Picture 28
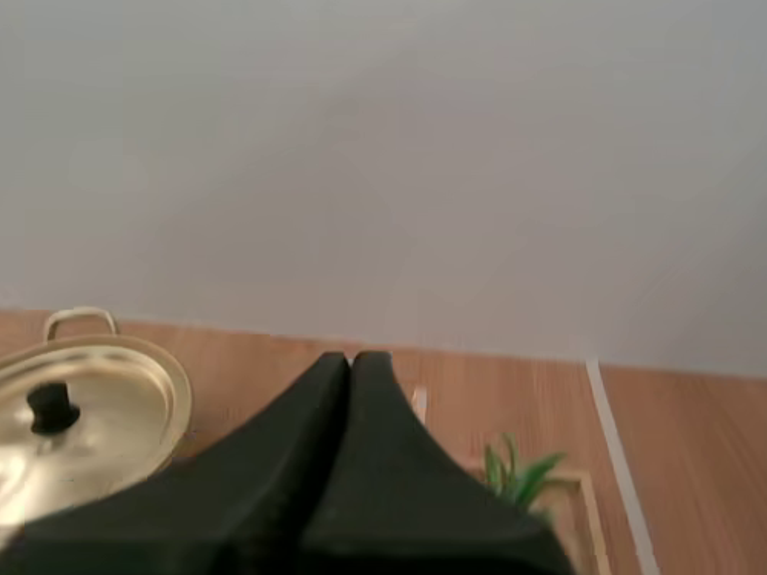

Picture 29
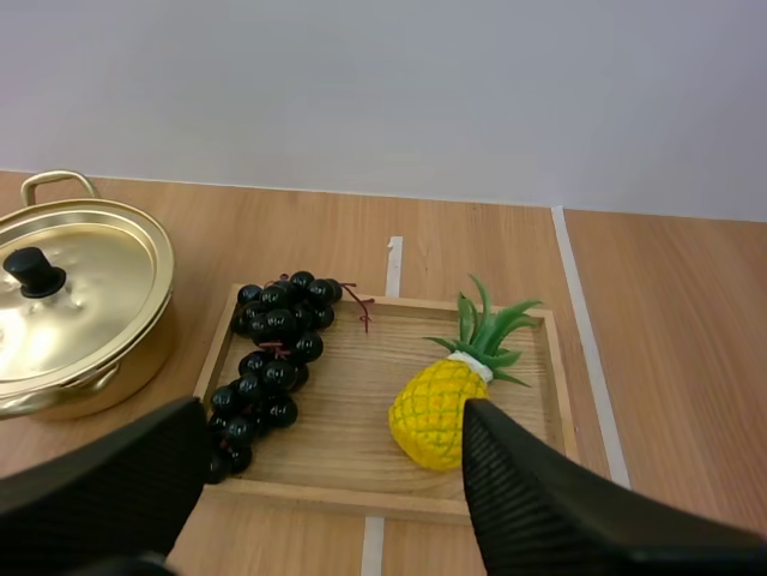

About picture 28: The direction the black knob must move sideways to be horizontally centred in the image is right.
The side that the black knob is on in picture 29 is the left.
